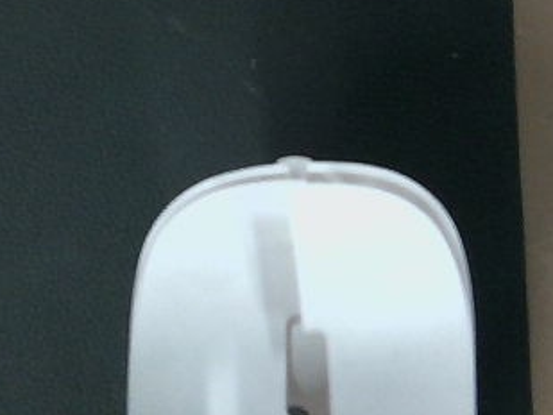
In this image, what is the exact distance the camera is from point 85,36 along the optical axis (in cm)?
19.5

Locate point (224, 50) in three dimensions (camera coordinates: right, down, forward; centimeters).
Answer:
(-1.2, -3.8, 19.8)

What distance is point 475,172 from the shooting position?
0.207 meters

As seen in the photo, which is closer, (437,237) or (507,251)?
(437,237)

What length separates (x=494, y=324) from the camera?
215 mm

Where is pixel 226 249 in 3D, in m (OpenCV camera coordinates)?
(-0.008, 0.007, 0.134)

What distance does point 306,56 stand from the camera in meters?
0.199

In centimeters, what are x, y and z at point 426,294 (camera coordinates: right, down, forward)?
(2.4, 1.4, 13.5)

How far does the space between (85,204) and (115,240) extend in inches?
0.46

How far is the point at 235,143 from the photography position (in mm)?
202

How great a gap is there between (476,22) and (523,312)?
0.073m

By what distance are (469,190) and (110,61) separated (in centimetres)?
9.3

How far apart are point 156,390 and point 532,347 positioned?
11.6cm

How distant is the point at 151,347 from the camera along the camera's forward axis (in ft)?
0.445

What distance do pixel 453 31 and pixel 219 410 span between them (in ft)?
0.366

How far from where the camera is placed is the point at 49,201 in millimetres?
202

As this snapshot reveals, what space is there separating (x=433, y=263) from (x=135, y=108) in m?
0.093

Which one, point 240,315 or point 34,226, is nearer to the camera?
point 240,315

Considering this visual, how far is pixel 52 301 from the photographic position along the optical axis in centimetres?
20.7

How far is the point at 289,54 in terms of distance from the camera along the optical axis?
0.653 ft

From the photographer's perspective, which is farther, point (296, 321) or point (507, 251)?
point (507, 251)
